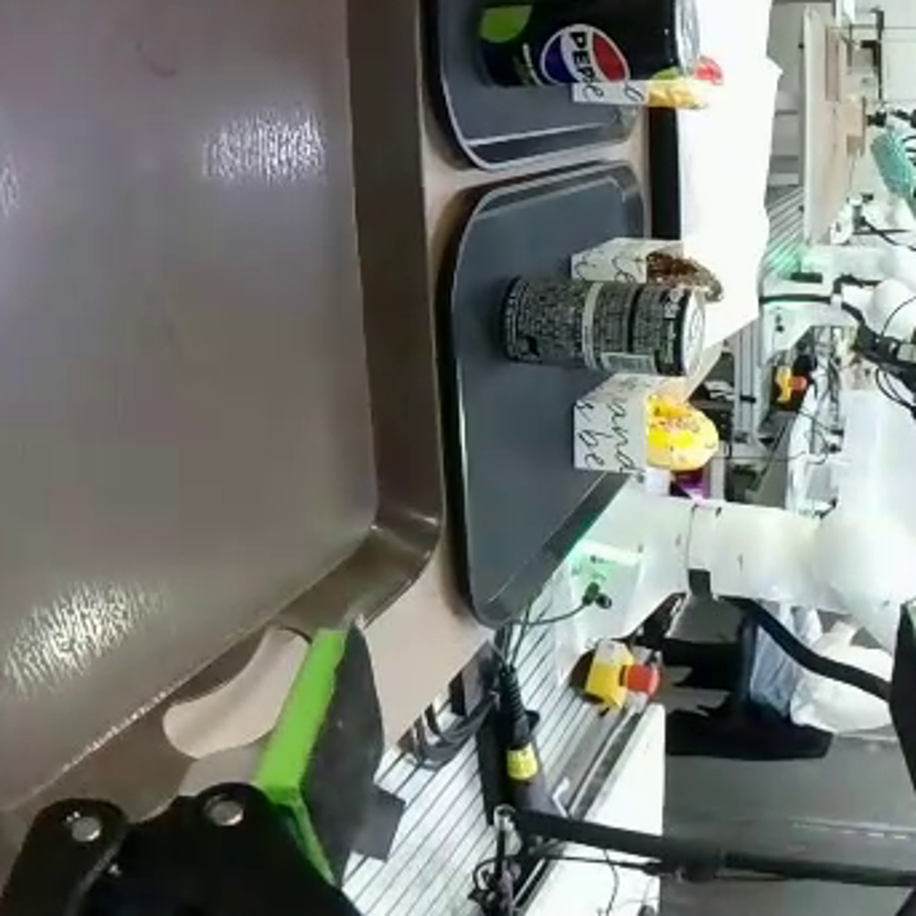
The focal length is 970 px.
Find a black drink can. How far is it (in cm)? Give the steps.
Pixel: (602, 327)
Edge pixels: (502, 320), (702, 332)
Apparent size = √((702 - 502)² + (332 - 320)²) = 200 px
Physical size ≈ 12.2 cm
Depth = focal length · physical size / apparent size = 970 · 12.2 / 200 = 59.2 cm
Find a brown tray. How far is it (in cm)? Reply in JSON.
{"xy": [110, 255], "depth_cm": 32.1}
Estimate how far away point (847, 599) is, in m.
1.125
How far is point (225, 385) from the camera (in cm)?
39.1
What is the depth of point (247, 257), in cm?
40.7
